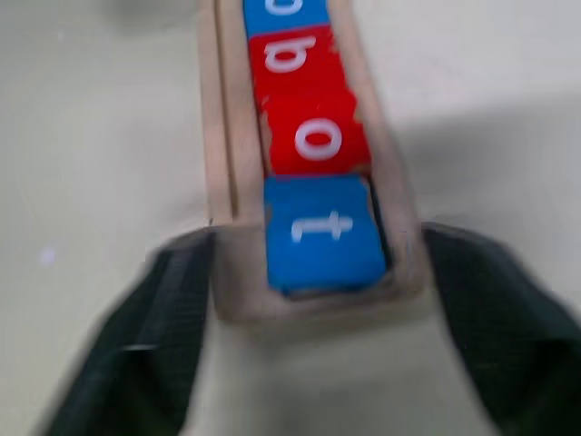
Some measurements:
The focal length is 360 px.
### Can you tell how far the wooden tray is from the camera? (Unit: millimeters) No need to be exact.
97

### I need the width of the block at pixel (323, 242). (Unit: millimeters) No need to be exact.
30

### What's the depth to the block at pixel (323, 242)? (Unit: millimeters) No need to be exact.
94

